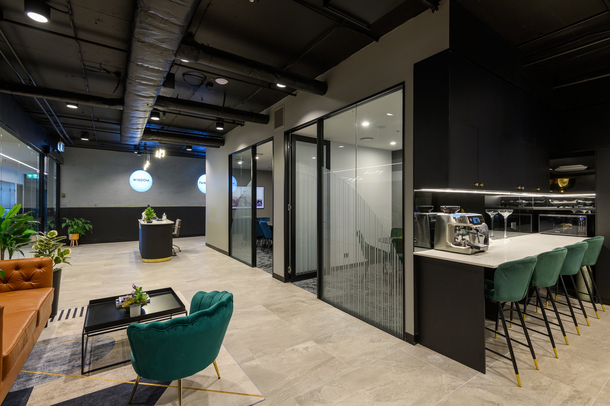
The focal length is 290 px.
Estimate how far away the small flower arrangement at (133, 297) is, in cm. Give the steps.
Edge pixels: (123, 299), (149, 299)
Physical span ≈ 24.7 cm
Apparent span = 149 - 123 = 26 px
Distance from the camera = focal length * physical span / apparent span = 290 * 24.7 / 26 = 275.5 cm
